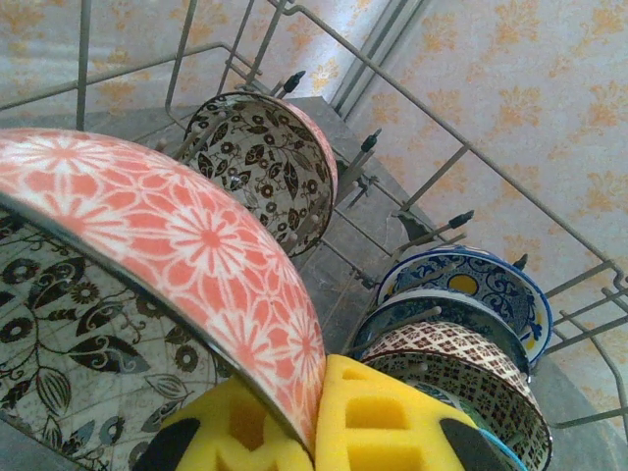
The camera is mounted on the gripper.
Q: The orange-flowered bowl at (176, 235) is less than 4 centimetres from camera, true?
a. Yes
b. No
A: b. No
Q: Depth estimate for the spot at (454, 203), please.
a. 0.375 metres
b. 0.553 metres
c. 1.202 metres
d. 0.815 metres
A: b. 0.553 metres
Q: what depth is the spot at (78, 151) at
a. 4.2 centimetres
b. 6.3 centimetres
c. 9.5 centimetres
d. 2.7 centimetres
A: b. 6.3 centimetres
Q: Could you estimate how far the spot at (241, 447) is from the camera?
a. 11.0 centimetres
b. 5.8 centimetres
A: b. 5.8 centimetres
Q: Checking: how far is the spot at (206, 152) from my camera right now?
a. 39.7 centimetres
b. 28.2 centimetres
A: b. 28.2 centimetres
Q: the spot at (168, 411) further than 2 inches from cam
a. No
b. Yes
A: b. Yes
